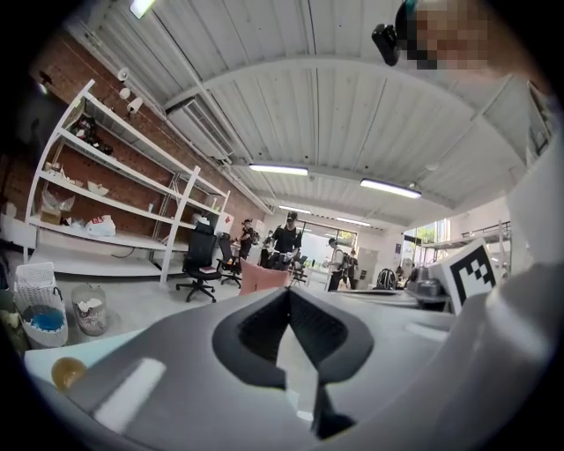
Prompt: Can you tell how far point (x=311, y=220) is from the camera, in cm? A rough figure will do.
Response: 486 centimetres

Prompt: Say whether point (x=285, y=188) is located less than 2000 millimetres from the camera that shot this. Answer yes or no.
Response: no

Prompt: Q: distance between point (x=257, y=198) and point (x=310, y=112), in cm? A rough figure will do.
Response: 343 centimetres

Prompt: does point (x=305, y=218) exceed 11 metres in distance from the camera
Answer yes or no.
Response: no

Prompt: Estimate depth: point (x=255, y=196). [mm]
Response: 4383 millimetres

